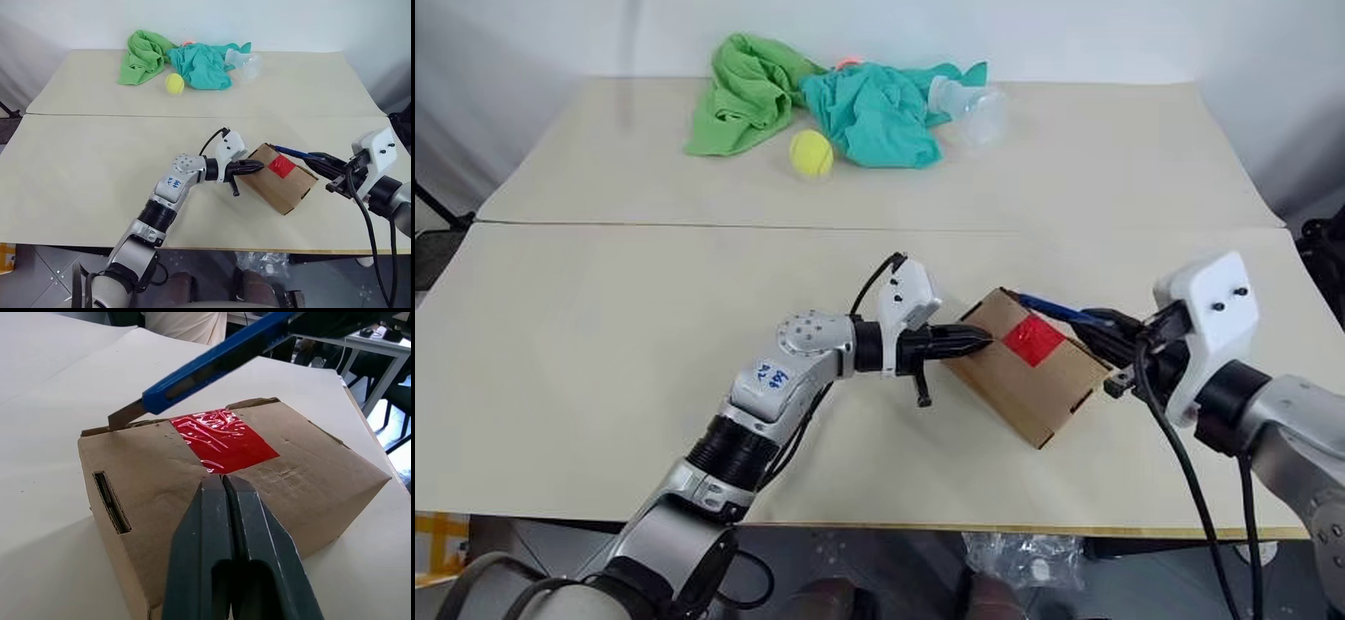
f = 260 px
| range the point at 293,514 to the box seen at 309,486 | 2.4 cm |
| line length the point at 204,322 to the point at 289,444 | 82.4 cm |
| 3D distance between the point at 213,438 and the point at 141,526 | 7.1 cm |
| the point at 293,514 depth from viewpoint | 11.4 cm |
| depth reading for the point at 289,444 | 15.6 cm |
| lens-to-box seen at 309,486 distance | 13.0 cm |
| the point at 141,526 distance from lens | 9.7 cm |
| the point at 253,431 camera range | 16.2 cm |
